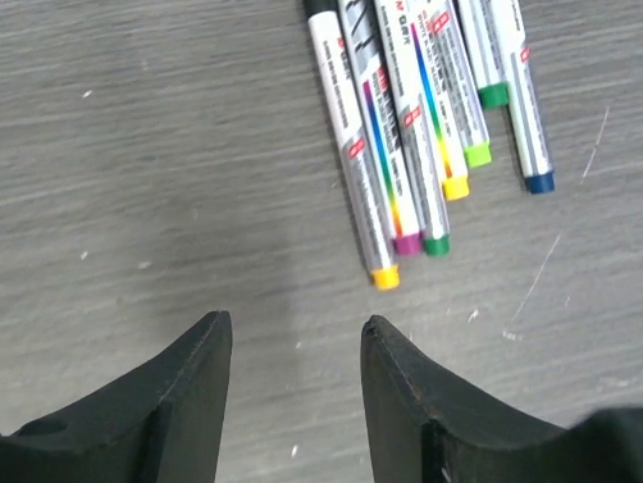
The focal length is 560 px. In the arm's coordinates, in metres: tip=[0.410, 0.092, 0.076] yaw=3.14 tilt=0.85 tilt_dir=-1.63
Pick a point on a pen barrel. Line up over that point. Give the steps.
Pen barrel: pixel (391, 3)
Going straight down, the gripper lands at: (284, 303)
Offset right in the picture ≈ 0.036 m
Offset up in the picture ≈ 0.103 m
Picture right, in the arm's axes = (cos(yaw), sin(yaw)) = (cos(3.14), sin(3.14)) = (-1.000, 0.002)
Picture up, in the arm's axes = (-sin(yaw), cos(yaw)) = (-0.002, -1.000)
Move = offset right × picture right + offset up × picture up = 0.036 × (-1.000, 0.002) + 0.103 × (-0.002, -1.000) = (-0.036, -0.103) m
New position = tip + move = (0.410, 0.092) + (-0.036, -0.103) = (0.374, -0.011) m
Length of the move = √((-0.036)² + (-0.103)²) = 0.109 m
Lined up before the move (within 0.02 m)? 0.109 ≥ 0.02, so no
